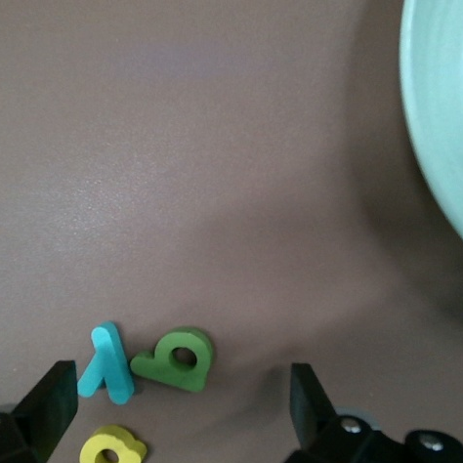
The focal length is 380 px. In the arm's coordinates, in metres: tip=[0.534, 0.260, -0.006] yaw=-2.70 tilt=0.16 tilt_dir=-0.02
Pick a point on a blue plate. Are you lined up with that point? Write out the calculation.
Blue plate: at (460, 44)
Where the gripper would land: (187, 373)
Gap right in the picture ≈ 0.104 m
Gap up in the picture ≈ 0.129 m
Picture right, in the arm's axes = (cos(yaw), sin(yaw)) = (cos(-2.70), sin(-2.70)) = (-0.904, -0.427)
Picture up, in the arm's axes = (-sin(yaw), cos(yaw)) = (0.427, -0.904)
Move = gap right × picture right + gap up × picture up = 0.104 × (-0.904, -0.427) + 0.129 × (0.427, -0.904) = (-0.039, -0.161) m
Goal = tip + move = (0.534, 0.260) + (-0.039, -0.161) = (0.495, 0.099) m
Distance to move = √((-0.039)² + (-0.161)²) = 0.166 m
Lined up (within 0.02 m)? 0.166 ≥ 0.02, so no
